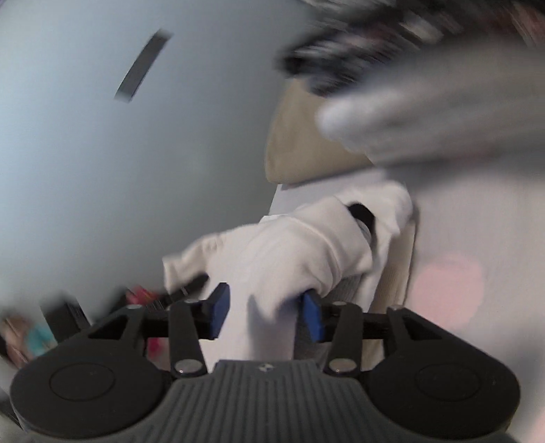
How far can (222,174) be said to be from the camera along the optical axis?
1.28 m

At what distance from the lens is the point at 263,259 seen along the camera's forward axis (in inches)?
6.15

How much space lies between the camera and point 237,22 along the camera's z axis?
3.939ft

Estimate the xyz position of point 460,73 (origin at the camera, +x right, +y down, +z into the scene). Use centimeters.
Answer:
(11.7, -9.3, 11.1)

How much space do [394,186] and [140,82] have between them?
131.4 cm

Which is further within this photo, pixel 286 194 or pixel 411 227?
pixel 286 194

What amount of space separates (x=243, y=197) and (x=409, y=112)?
1.20 meters

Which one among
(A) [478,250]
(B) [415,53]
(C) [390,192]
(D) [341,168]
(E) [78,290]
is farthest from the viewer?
(E) [78,290]

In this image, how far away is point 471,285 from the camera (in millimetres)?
167

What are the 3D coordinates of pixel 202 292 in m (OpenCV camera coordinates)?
(-0.076, 0.076, 0.271)

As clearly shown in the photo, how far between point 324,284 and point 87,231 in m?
1.28

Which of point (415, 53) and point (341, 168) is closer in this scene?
point (415, 53)

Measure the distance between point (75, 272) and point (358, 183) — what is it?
132.0 centimetres

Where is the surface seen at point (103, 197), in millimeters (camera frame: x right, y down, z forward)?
(-796, -119, 1057)

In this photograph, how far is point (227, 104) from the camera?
49.22 inches

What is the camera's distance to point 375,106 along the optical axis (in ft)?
0.56

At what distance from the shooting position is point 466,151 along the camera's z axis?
7.68 inches

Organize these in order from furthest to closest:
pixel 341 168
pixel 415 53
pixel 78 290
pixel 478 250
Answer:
pixel 78 290, pixel 341 168, pixel 478 250, pixel 415 53

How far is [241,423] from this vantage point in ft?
0.13

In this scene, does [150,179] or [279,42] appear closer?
[150,179]

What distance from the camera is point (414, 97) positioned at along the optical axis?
148 millimetres

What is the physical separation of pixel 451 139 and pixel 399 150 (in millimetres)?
55

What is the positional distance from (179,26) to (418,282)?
1.56 metres
